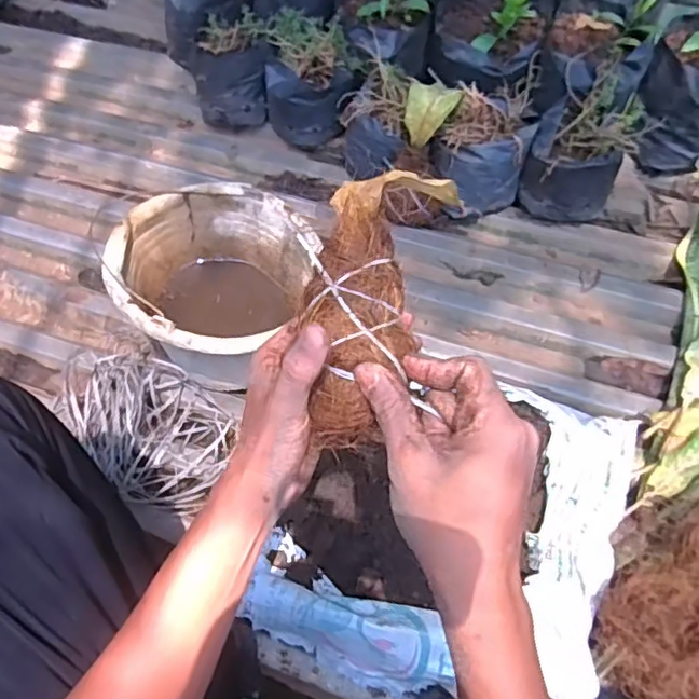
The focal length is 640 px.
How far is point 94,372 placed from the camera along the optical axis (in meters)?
0.78

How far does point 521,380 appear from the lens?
0.83 meters

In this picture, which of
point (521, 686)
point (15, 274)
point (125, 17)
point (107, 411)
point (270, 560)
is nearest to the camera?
point (521, 686)

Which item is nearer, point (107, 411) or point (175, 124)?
point (107, 411)

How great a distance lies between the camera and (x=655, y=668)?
0.61m

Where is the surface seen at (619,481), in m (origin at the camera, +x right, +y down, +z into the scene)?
(0.278, 0.140, 0.713)

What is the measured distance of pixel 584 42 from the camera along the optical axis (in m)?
0.94

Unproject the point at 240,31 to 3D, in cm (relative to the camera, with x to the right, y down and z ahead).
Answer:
(-16.6, -46.6, 93.4)

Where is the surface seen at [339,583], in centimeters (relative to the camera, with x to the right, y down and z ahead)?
(-1.4, 23.5, 64.3)

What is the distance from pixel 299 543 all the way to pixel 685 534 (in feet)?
1.23

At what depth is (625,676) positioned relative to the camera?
0.62m

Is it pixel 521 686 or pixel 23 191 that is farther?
pixel 23 191

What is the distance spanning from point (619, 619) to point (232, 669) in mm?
364

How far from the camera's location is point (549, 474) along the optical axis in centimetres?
69.6

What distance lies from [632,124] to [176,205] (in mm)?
593

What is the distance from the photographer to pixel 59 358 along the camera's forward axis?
81.0cm

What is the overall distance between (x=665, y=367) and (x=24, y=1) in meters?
1.24

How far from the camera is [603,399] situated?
0.82 meters

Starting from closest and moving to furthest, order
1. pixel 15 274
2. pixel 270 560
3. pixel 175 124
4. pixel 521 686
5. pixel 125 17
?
pixel 521 686 → pixel 270 560 → pixel 15 274 → pixel 175 124 → pixel 125 17

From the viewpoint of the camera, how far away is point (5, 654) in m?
0.38

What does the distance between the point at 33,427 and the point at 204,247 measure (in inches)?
16.10

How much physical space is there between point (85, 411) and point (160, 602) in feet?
1.49

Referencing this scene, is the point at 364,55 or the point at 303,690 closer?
the point at 303,690
